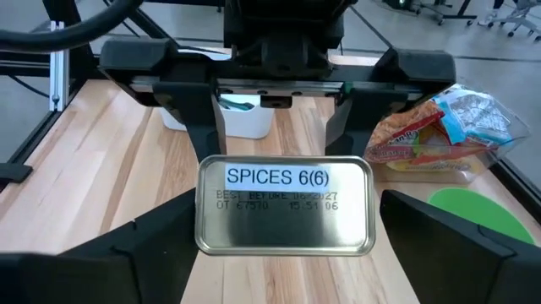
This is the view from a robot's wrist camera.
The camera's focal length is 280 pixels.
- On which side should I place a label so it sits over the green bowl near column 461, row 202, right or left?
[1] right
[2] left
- [1] right
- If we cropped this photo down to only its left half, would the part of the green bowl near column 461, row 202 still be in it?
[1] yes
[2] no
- [2] no
